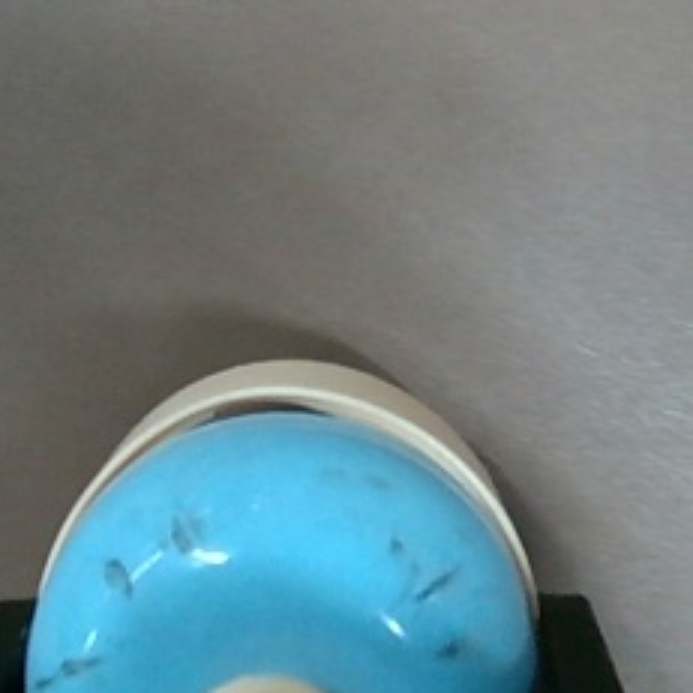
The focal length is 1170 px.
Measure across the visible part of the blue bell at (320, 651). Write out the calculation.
Actual size ≈ 5.5 cm
Edge pixels: (31, 651), (532, 651)
Apparent size = 532 - 31 = 501 px
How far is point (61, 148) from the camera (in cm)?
16.4
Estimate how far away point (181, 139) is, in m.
0.165
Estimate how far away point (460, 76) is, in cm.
16.6
